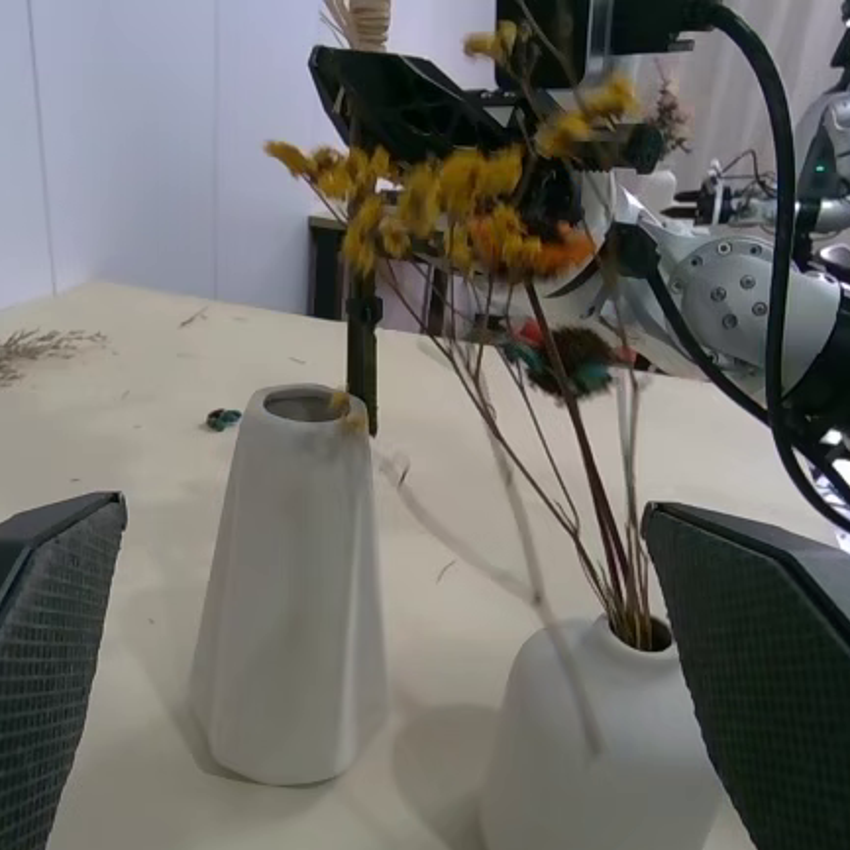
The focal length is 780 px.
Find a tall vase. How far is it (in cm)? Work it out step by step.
Location: (289, 570)
Opposite edges: (209, 584), (379, 584)
Size in pixels = 379 - 209 = 170 px
Physical size ~ 6.1 cm
Distance from the camera = focal length * physical size / size in pixels = 780 * 6.1 / 170 = 28.0 cm
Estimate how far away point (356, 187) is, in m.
0.218
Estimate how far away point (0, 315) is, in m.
0.812
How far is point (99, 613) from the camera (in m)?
0.092
